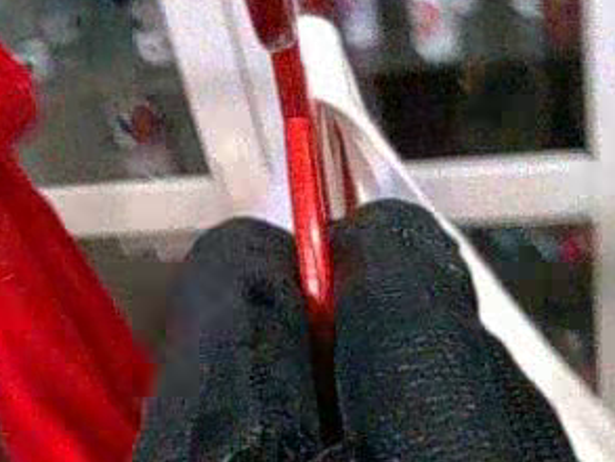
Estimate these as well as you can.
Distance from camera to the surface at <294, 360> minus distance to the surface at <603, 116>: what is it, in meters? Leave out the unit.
-0.691
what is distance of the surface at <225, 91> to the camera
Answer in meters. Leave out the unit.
0.829
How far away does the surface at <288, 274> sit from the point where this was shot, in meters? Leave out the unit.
0.083
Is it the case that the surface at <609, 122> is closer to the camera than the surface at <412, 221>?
no
